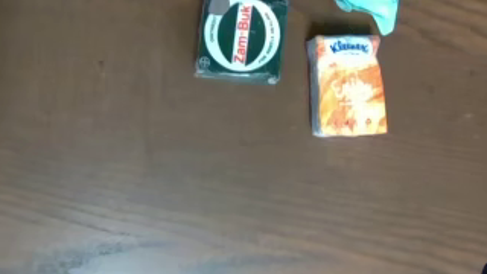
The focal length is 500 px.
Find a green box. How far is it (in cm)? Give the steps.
Position in the image: (245, 17)
Opposite edges: (200, 32), (282, 41)
Size in pixels = √((282 − 200)² + (41 − 32)²) = 82 px
True size ≈ 6.0 cm
Distance from the camera = focal length × true size / size in pixels = 500 × 6.0 / 82 = 36.6 cm
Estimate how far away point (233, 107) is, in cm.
38.2
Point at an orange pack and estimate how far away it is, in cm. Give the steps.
Position in the image: (346, 76)
Opposite edges: (344, 37), (350, 134)
Size in pixels = √((350 − 344)² + (134 − 37)²) = 97 px
True size ≈ 7.1 cm
Distance from the camera = focal length × true size / size in pixels = 500 × 7.1 / 97 = 36.6 cm
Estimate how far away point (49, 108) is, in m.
0.369
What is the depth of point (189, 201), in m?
0.374
